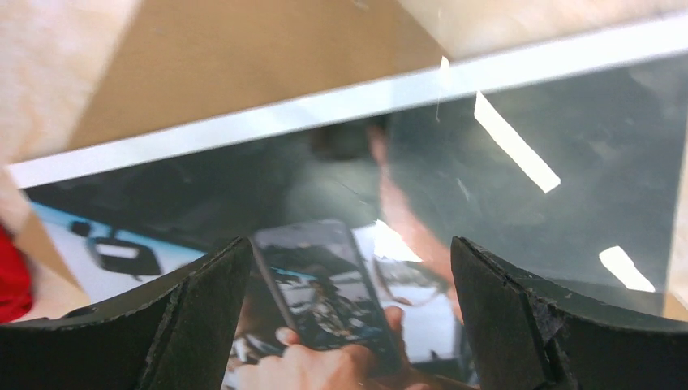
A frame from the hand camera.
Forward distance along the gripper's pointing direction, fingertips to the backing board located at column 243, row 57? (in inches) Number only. 3.7
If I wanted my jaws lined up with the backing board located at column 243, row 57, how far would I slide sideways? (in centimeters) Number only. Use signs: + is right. -5.7
